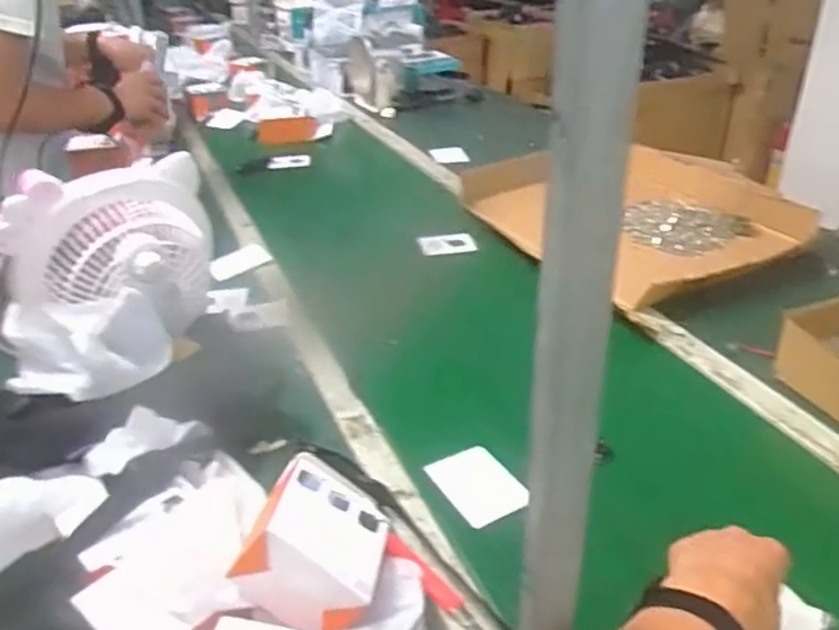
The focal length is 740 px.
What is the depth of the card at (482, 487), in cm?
75.5
